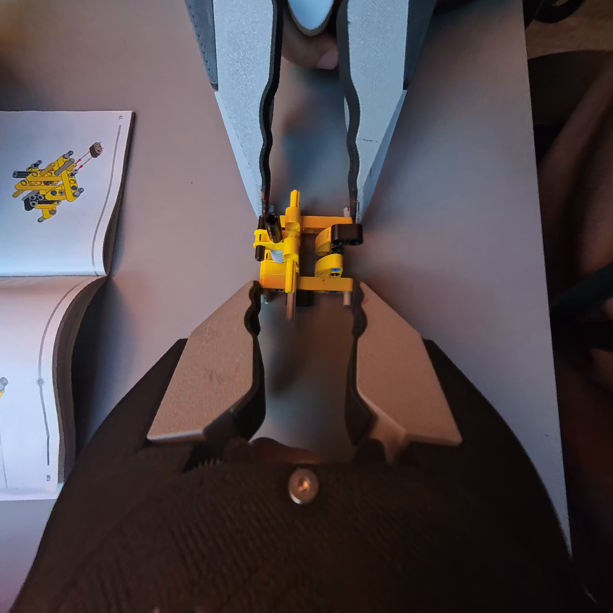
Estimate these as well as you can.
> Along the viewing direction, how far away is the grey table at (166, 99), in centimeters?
About 18.2cm
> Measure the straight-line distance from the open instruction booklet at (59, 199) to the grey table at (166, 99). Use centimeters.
About 9.9cm
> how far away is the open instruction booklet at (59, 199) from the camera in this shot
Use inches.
About 6.4in
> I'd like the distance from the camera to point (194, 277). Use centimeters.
About 15.6cm
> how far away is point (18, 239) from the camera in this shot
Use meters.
About 0.154m
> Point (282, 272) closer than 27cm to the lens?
Yes
